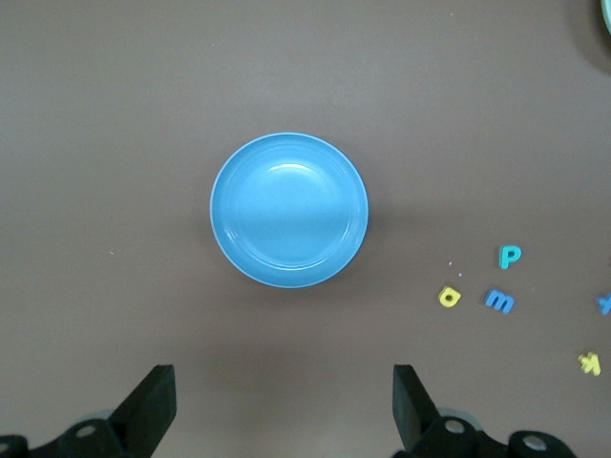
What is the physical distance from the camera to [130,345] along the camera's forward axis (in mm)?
532

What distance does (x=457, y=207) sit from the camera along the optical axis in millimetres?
483

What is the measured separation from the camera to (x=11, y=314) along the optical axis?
523 mm

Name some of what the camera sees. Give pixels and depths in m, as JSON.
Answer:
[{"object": "blue plate", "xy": [288, 211], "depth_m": 0.479}]

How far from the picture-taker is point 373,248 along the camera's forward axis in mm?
497

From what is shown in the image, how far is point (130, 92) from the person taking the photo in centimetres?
45.4

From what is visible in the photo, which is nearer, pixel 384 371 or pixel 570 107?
pixel 570 107

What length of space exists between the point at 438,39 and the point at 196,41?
0.290m

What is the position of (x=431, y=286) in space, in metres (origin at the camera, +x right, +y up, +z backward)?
(0.170, -0.074, -0.508)

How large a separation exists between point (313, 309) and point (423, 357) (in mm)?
175

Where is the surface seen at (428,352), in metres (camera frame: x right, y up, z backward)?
(0.172, -0.172, -0.531)

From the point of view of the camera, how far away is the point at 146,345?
1.746ft

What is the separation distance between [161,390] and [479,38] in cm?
49.2

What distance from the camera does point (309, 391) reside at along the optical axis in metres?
0.547

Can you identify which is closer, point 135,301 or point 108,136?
point 108,136

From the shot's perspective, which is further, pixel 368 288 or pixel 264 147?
pixel 368 288

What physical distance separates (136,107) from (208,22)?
0.135 meters

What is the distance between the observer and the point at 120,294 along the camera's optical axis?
1.688 feet
